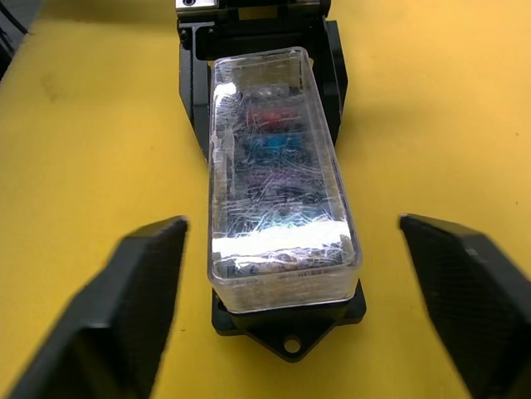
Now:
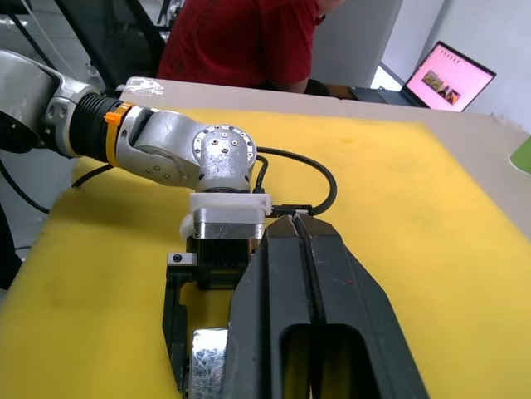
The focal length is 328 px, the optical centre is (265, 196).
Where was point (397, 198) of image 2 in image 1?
out of view
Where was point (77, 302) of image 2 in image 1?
[78, 94]
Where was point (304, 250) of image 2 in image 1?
on the gripper
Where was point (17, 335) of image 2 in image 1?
[12, 127]
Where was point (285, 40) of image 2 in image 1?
out of view
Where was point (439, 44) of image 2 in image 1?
out of view
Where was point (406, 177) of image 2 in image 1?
out of view
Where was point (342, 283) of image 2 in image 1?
on the gripper
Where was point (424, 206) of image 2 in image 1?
out of view
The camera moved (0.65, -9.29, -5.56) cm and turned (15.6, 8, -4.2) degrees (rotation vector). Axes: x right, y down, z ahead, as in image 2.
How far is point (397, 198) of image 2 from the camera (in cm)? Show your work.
In image 1: out of view, so can't triangulate
Depth ≈ 38.5 cm
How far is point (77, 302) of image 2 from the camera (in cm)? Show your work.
In image 1: (78, 94)
Lens distortion: small
With the camera's turn undone = (78, 94) rotated by (-15.6, -8, 4.2) degrees = (29, 166)
Shift in y = 166 − 302 = -136 px
Pixels from centre = 166 − 196 = -30 px
Depth = (focal length × move down − pixels from centre × move ahead) / shift = (328 × (-9.29) − (-30) × (-5.56)) / (-136) = (-3047.12 − 166.8) / (-136) = -3213.92 / (-136) = 23.6 cm
